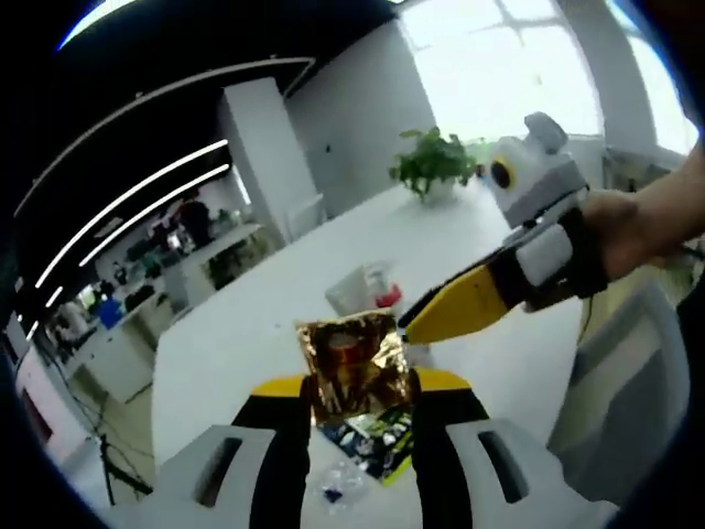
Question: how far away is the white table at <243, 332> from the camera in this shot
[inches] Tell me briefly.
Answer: The white table at <243, 332> sits 23.0 inches from the camera.

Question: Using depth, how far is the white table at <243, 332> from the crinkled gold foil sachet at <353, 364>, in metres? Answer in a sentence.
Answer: As the crow flies, the white table at <243, 332> to the crinkled gold foil sachet at <353, 364> is 0.581 metres.

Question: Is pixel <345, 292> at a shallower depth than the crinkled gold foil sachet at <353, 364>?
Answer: no

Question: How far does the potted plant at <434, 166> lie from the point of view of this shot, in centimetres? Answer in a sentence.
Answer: The camera sees the potted plant at <434, 166> at a depth of 84.4 centimetres.

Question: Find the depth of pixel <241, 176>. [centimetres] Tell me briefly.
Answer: Pixel <241, 176> appears at a camera distance of 275.6 centimetres.

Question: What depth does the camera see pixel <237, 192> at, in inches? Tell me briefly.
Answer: The range from the camera to pixel <237, 192> is 185.4 inches.

